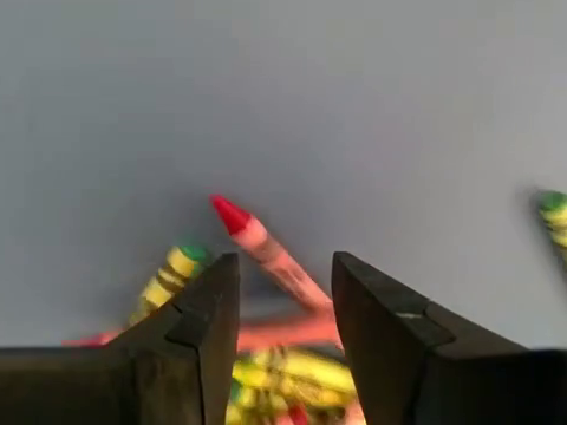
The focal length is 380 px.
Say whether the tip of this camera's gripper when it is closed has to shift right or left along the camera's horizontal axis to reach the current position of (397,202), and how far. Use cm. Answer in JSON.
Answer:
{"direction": "right", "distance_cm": 3.6}

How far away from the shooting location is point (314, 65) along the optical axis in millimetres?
104

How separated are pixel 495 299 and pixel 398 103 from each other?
9.3 cm

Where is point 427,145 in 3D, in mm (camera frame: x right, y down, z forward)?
(44, -21, 123)

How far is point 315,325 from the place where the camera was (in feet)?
0.43

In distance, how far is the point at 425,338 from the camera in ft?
0.20

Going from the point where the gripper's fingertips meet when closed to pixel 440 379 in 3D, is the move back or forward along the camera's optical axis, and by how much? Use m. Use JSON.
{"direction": "back", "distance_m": 0.052}

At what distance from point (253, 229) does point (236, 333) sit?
1.23 inches

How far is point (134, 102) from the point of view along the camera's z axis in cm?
9.5

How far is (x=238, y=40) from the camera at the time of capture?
0.10m

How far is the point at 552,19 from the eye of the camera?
0.12 meters

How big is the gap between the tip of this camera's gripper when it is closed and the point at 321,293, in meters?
0.03

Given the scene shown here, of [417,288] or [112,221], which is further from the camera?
[417,288]

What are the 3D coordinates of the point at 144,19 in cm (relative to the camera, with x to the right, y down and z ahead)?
(-3.3, -4.6, 8.9)

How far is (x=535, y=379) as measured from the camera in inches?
1.60

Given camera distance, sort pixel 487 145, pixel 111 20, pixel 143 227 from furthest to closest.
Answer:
pixel 487 145
pixel 143 227
pixel 111 20

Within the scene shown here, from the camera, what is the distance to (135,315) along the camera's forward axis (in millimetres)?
115

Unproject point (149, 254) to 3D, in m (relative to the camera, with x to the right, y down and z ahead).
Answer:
(-0.040, 0.012, 0.110)

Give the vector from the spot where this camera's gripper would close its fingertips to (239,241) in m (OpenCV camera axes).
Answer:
(-0.015, -0.010, 0.005)

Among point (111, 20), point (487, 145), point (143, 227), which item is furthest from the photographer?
point (487, 145)

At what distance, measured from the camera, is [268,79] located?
10.2 cm

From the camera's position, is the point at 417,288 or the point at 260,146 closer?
the point at 260,146

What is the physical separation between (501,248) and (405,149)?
0.197 feet

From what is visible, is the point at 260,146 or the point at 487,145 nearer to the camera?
the point at 260,146

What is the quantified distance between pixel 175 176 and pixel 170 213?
11 millimetres

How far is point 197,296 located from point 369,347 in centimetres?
3.7

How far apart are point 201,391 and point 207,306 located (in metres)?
0.01
